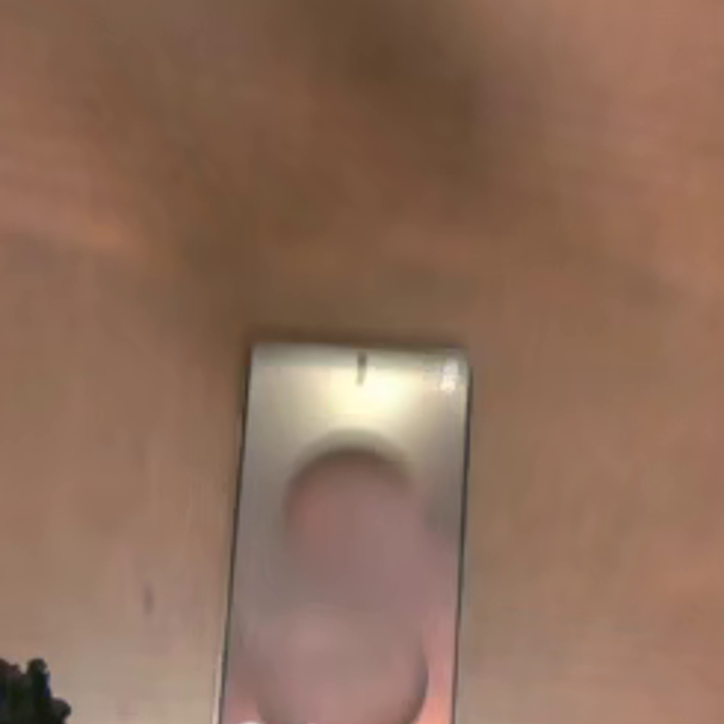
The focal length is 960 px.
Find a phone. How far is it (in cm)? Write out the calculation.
Location: (335, 722)
Edge pixels: (228, 606), (455, 616)
Size in pixels = √((455 − 228)² + (616 − 606)²) = 227 px
Actual size ≈ 7.5 cm
Depth = focal length × actual size ÷ size in pixels = 960 × 7.5 ÷ 227 = 31.7 cm
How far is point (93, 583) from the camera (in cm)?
30.8
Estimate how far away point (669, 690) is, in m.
0.338
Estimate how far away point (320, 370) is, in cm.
33.0
